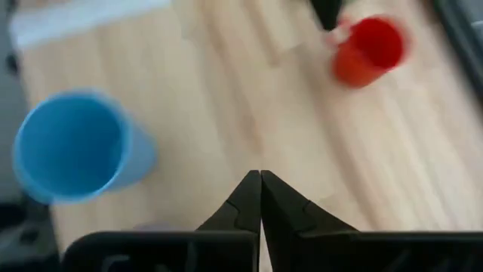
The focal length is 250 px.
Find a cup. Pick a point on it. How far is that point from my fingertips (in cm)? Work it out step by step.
Where the fingertips would meet: at (264, 179), depth ≈ 10.9 cm
Cup: at (370, 54), depth ≈ 41.9 cm
Forward = object depth - fingertip depth = 41.9 - 10.9 = 31.0 cm
Right of the fingertips ≈ 21.2 cm
Down from the fingertips ≈ -16.2 cm
Total distance = √(forward² + right² + down²) = √(31.0² + 21.2² + (-16.2)²) = 40.9 cm
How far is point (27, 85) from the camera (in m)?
0.283
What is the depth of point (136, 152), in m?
0.197
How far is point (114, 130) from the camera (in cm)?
25.2
